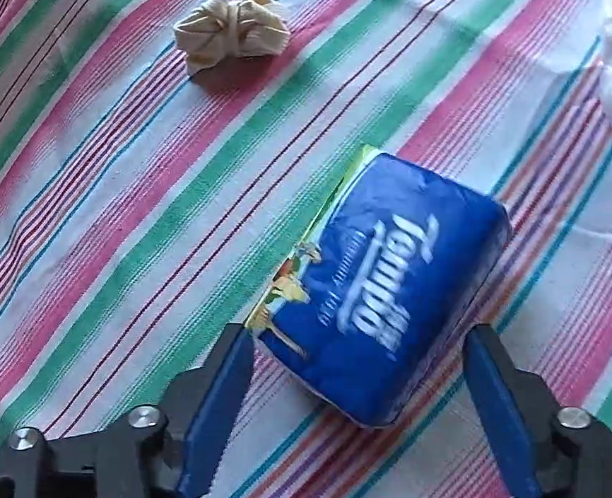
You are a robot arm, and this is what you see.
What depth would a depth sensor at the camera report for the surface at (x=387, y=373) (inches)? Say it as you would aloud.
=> Four inches.
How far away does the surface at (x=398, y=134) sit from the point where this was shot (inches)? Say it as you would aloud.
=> Seven inches.
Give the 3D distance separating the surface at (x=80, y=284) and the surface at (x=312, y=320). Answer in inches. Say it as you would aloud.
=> Five inches.
